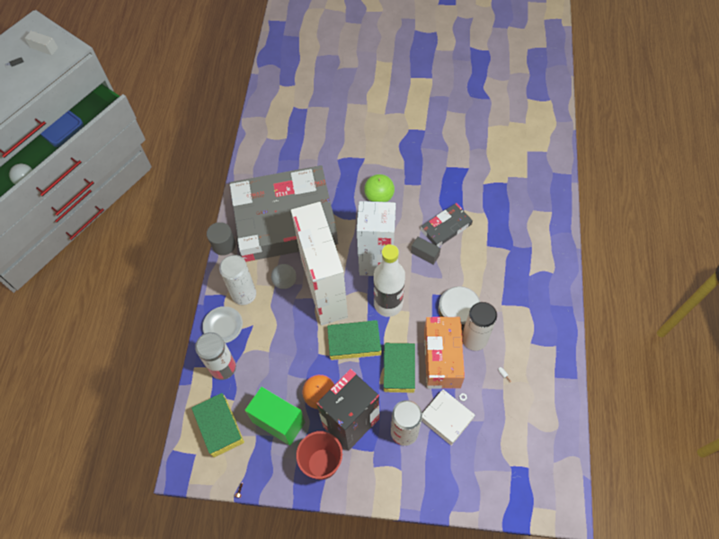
Input: Could you estimate how far the ball located at x=283, y=276 is from the camera? Report lengths in feet.
Output: about 4.7 feet
Input: Is the sponge located at x=354, y=340 more distant from the camera than 2 feet? Answer yes or no.
Output: yes
Input: Checking: how far is the spot at pixel x=222, y=452 from my camera right now? Report lengths in feet.
Output: about 4.3 feet
Input: From where this photo was taken, how far away is the cylinder located at x=221, y=238? Report lengths in feet.
Output: about 4.8 feet
Input: Can you tell how far the spot at pixel x=436, y=456 is from the camera? Report lengths in feet.
Output: about 4.3 feet
Input: How far into the scene is the spot at pixel x=247, y=253, counting from the camera? Report lengths in feet.
Output: about 4.8 feet
